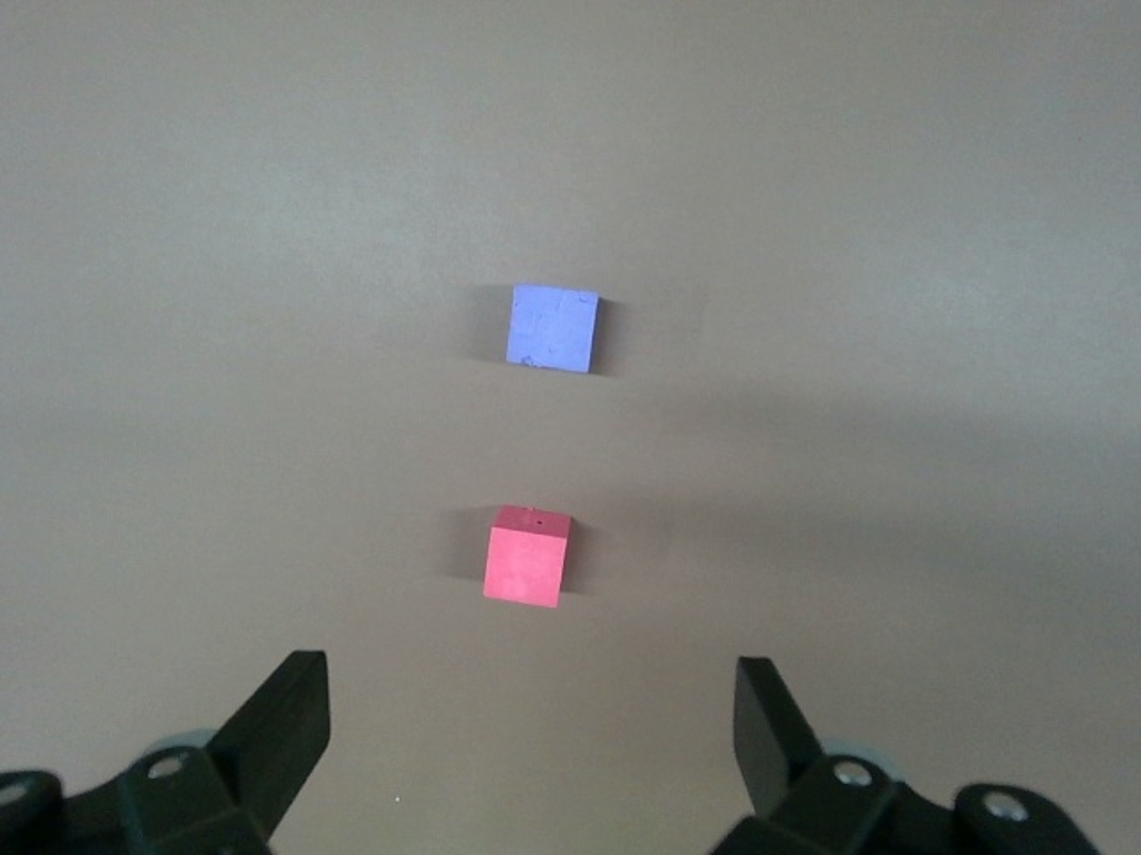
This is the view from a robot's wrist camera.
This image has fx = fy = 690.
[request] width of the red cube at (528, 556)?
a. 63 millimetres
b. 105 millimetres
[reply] a.
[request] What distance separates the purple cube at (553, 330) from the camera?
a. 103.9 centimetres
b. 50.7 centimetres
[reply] b.
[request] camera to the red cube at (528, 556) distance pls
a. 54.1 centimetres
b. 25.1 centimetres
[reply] a.
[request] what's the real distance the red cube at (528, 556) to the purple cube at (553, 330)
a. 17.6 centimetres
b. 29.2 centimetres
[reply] a.
